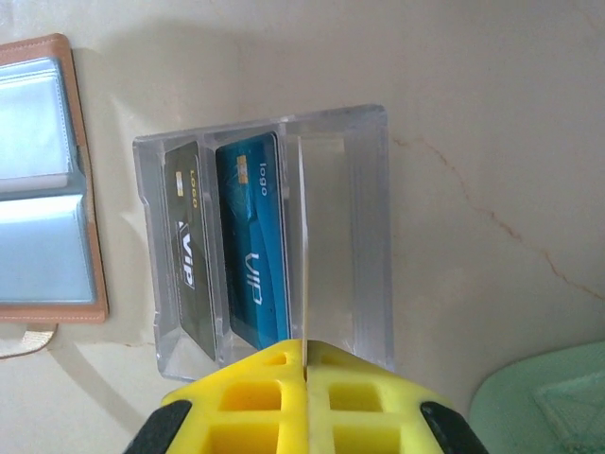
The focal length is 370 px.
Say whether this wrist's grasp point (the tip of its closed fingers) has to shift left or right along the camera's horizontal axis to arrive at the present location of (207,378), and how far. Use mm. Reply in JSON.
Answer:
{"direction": "left", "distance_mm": 19}

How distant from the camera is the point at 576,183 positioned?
15.6 cm

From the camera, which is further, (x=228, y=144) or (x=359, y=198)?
(x=359, y=198)

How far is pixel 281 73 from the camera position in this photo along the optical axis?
0.578 ft

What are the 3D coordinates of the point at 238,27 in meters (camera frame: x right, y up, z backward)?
(-0.030, 0.096, -0.178)

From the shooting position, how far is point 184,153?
154mm

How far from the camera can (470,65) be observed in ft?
0.52

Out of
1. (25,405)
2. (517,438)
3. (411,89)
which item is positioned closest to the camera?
(517,438)

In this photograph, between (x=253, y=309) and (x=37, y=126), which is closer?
(x=253, y=309)

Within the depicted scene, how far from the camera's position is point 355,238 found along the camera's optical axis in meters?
0.18

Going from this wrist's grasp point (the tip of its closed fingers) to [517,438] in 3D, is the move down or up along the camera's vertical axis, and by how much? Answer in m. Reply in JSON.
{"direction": "down", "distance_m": 0.043}

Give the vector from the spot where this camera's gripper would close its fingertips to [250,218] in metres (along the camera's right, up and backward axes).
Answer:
(-0.021, 0.037, -0.052)

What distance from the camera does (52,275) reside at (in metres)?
0.21

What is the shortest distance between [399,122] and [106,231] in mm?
168

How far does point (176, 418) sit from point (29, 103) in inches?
8.30

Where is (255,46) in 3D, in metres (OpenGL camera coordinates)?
(-0.022, 0.086, -0.177)

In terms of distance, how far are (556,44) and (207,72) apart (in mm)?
155

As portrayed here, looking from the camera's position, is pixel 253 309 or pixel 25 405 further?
pixel 25 405

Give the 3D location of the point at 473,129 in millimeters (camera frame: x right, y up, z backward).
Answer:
(75, 43, -161)

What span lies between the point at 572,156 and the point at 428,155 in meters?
0.06

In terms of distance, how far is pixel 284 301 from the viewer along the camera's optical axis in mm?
132

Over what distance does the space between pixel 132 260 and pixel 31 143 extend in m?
0.08

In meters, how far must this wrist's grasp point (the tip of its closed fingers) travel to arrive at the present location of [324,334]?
0.10

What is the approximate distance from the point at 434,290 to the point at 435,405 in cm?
11.9

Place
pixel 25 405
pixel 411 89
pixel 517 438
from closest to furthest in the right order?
pixel 517 438 → pixel 411 89 → pixel 25 405

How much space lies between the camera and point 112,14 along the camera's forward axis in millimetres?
190

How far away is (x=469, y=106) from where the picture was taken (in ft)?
0.53
